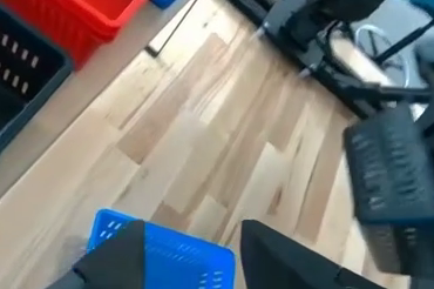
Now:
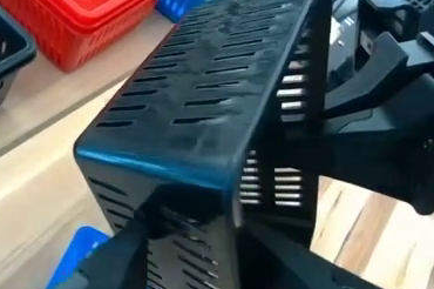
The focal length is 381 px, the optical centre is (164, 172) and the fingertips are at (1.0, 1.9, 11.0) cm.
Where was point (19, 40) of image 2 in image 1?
[55, 57]
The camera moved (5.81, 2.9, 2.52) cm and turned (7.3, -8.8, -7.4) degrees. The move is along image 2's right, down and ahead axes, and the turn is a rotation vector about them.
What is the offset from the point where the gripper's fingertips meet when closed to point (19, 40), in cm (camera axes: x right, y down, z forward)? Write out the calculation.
In image 1: (55, 57)
Lens distortion: small
Corrected for the turn = (55, 57) rotated by (-7.3, 8.8, 7.4) degrees = (130, 102)
Parallax in x = 130 - 19 = 111 px
Pixels from centre = 130 - 164 = -34 px
Depth = (focal length * move right - pixels from centre * move ahead) / parallax = (381 * 5.81 - (-34) * 2.52) / 111 = (2213.61 - (-85.68)) / 111 = 2299.29 / 111 = 20.7 cm
Right of the camera = (x - centre x) * depth / focal length = (19 - 164) * 20.7 / 381 = -7.9 cm
Down from the camera = (y - centre y) * depth / focal length = (40 - 172) * 20.7 / 381 = -7.2 cm
From the fingertips = (right, down, depth) - fingertips = (-7.9, -7.2, 20.7) - (1.0, 1.9, 11.0) = (-8.9, -9.1, 9.7) cm
Between the fingers? no
